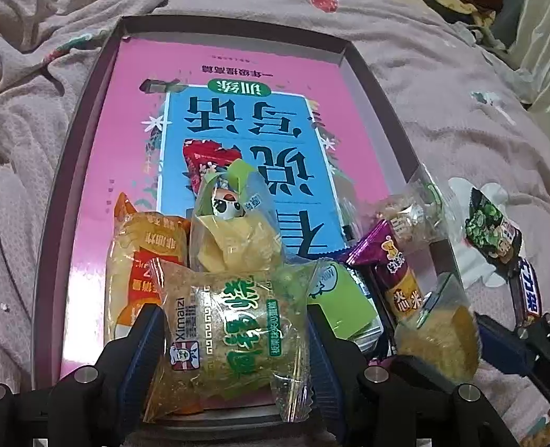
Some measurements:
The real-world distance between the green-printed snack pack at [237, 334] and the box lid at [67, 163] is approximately 13.3 cm.
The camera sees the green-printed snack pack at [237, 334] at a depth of 10.4 cm.
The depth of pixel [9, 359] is 10.4 cm.
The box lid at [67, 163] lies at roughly 15.1 cm from the camera.
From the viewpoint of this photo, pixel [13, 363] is 10.6 cm away.
